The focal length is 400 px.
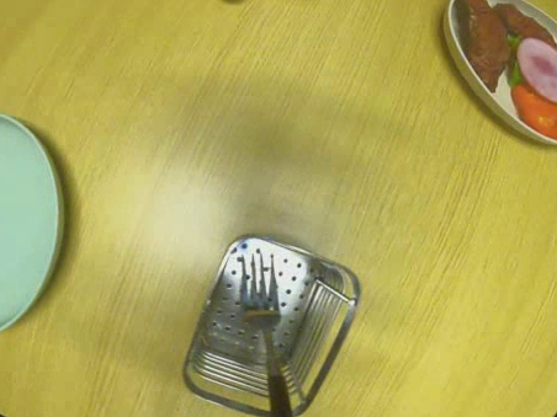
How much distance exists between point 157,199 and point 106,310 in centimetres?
10.7

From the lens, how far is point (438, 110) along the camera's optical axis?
1.059ft

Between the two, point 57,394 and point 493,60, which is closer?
point 57,394

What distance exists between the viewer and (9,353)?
0.883ft

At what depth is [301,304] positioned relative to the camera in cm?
29.4

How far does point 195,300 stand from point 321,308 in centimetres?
9.5

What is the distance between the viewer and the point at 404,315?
305 mm

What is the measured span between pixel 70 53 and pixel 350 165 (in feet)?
0.863

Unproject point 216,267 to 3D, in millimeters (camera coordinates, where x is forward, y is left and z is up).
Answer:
(295, 46, -50)

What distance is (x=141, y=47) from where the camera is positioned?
12.10 inches

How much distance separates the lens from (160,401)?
10.96 inches

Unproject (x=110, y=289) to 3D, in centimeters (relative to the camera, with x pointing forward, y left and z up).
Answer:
(28.6, 13.0, -6.8)

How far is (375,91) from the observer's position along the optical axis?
12.55 inches

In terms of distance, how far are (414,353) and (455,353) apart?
4.1cm

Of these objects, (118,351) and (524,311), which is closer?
(118,351)

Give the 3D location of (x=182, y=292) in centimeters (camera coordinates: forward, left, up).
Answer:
(29.1, 7.2, -7.1)

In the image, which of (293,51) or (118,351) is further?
(293,51)

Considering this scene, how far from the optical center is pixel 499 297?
1.038ft

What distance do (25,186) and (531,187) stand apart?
0.435m

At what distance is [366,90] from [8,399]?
1.435 ft

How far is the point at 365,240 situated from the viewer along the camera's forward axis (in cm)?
30.7
